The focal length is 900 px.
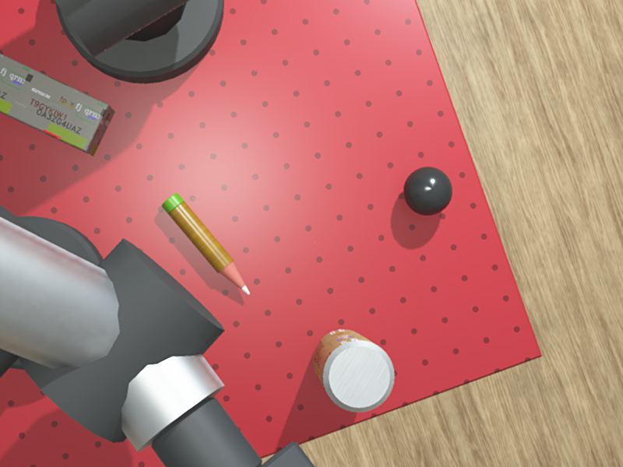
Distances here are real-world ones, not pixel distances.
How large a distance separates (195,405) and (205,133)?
0.910 ft

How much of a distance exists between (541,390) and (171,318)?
1074mm

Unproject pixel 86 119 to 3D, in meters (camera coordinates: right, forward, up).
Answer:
(-0.189, 0.757, 0.096)

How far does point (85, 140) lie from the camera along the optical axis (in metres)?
0.76

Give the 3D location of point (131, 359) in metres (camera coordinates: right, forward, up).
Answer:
(-0.119, 0.596, -0.083)

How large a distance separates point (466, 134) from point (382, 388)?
95.2 centimetres

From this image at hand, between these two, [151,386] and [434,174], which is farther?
[434,174]

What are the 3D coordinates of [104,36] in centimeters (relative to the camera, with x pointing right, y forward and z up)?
(-14.9, 65.1, 14.2)

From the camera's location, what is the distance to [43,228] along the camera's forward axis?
751mm

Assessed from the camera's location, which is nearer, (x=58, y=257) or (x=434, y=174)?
(x=58, y=257)

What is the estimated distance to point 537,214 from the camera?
60.89 inches

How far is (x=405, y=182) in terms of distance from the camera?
2.565ft

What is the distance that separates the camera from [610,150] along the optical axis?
5.114ft

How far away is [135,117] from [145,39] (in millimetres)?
73

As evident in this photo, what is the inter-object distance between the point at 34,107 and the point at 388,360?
36.2 cm

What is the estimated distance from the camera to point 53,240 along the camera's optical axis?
2.465 ft

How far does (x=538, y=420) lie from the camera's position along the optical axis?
5.026ft

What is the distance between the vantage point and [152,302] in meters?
0.60

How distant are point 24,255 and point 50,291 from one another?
0.090ft

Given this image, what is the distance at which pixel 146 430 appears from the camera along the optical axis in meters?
0.60
